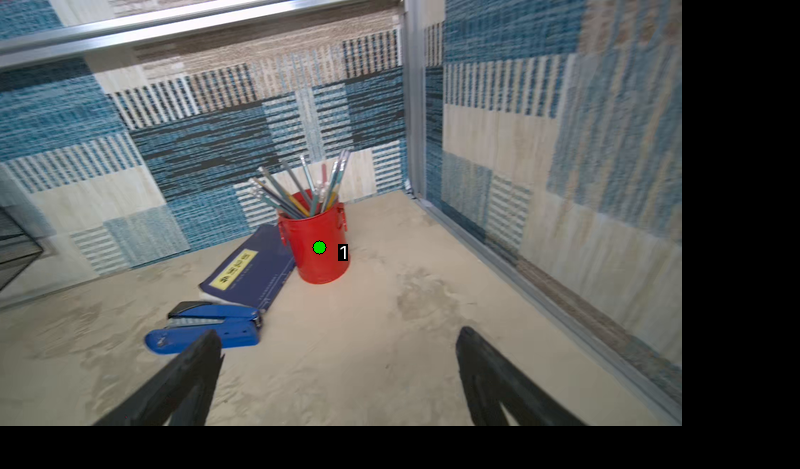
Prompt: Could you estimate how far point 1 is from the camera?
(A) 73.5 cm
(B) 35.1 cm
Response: B

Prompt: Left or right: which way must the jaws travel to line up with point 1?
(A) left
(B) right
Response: A

